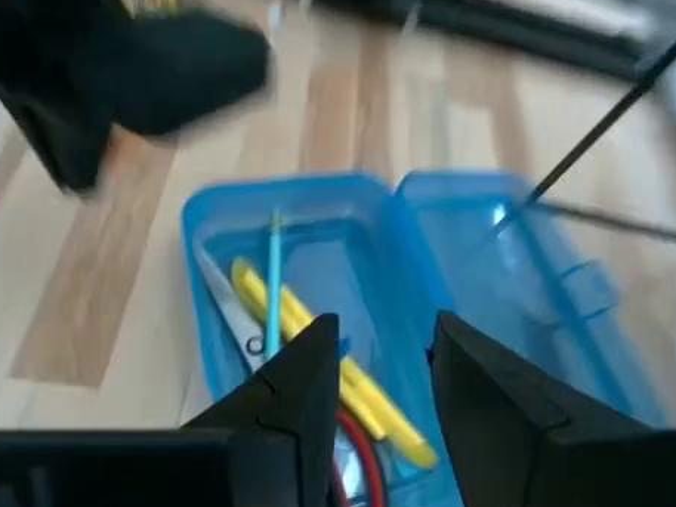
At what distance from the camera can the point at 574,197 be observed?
44.0 centimetres

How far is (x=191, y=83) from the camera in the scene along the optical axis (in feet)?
0.490

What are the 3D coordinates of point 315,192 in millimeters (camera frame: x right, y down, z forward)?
(-15, -42, 329)

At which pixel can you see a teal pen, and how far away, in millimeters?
(275,272), 298 millimeters

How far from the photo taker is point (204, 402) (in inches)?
10.41

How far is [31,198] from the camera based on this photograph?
11.93 inches

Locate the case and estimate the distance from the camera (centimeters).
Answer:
(303, 250), 33.3 centimeters

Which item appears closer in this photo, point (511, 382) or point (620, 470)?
point (620, 470)

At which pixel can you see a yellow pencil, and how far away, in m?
(370, 399), 0.278 m

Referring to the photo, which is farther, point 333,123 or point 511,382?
point 333,123

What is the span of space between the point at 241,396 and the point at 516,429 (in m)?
0.037

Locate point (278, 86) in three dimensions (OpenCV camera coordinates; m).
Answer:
(-0.052, -0.146, 0.419)

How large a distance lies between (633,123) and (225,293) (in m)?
0.497

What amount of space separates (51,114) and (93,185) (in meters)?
0.051

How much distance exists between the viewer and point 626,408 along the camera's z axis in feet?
1.063

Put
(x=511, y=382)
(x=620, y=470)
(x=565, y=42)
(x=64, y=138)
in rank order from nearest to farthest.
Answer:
(x=620, y=470) < (x=511, y=382) < (x=64, y=138) < (x=565, y=42)

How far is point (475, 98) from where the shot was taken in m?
0.481

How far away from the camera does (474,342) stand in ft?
0.284

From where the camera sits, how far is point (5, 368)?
24.8 centimetres

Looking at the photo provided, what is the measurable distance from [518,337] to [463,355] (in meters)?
0.285
